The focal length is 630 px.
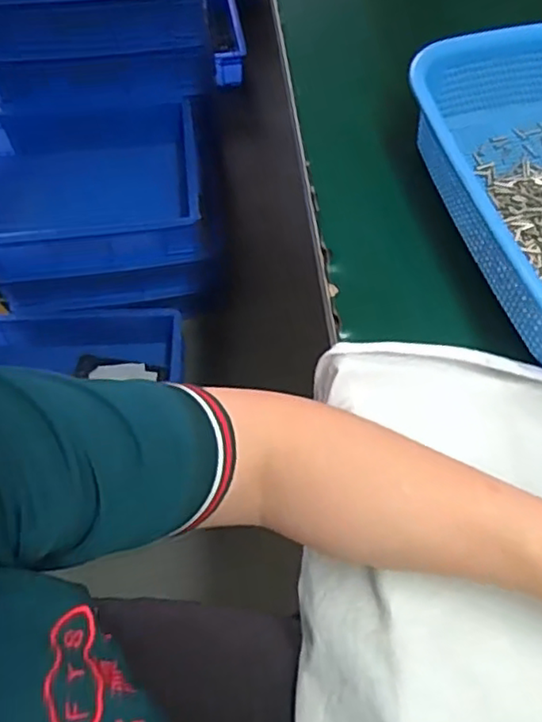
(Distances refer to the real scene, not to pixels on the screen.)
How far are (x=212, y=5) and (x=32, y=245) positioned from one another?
1.03 meters

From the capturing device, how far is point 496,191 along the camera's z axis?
1.583ft

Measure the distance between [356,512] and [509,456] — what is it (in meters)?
0.13

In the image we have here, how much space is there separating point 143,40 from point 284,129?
48.0cm

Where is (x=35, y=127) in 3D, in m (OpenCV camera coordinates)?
(-0.441, -0.441, 1.170)

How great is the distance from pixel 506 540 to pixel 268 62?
1442mm

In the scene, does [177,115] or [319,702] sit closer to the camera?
[319,702]

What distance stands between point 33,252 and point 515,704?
946 mm

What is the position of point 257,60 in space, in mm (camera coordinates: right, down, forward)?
(-31, -738, 1493)

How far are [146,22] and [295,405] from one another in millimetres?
927

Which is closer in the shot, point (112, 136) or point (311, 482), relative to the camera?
point (311, 482)

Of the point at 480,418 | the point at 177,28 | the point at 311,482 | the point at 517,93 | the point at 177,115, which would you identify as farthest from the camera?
the point at 177,115

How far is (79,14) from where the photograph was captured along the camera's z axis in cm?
101.1

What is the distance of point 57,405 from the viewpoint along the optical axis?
0.28m

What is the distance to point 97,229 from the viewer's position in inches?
40.82

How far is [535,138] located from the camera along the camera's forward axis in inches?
20.09

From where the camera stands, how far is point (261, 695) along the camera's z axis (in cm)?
40.0

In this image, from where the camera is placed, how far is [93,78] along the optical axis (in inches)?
43.67

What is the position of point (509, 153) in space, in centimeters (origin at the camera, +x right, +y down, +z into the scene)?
(19.9, -17.4, 50.7)

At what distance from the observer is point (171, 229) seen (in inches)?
40.45

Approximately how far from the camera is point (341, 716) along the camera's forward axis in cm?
35.9

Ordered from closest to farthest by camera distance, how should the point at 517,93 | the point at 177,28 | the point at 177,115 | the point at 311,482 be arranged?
the point at 311,482
the point at 517,93
the point at 177,28
the point at 177,115

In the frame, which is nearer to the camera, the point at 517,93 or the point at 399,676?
the point at 399,676
